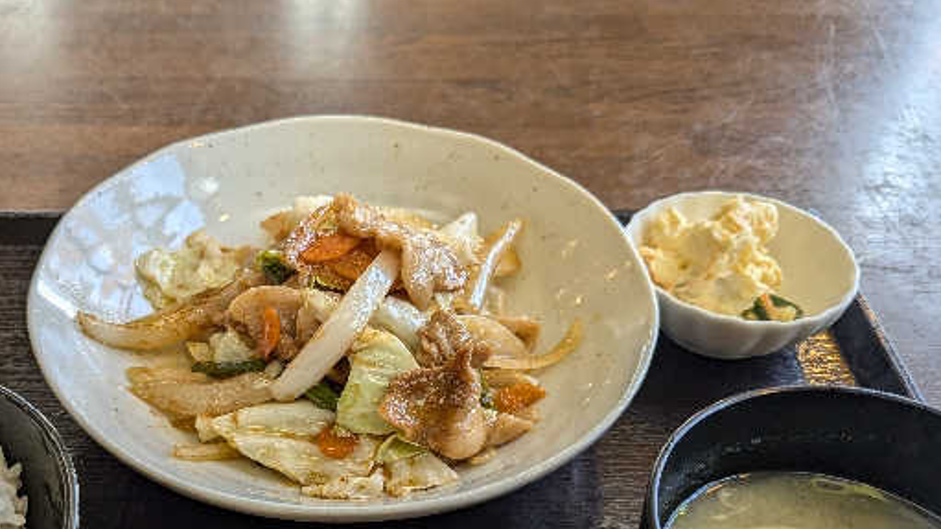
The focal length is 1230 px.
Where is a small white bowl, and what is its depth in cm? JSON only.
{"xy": [801, 284], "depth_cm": 46.7}
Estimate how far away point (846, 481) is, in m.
0.348
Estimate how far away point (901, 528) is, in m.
0.339
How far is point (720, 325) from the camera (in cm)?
42.4
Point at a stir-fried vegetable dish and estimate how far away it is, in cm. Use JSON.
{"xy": [341, 349], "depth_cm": 41.7}
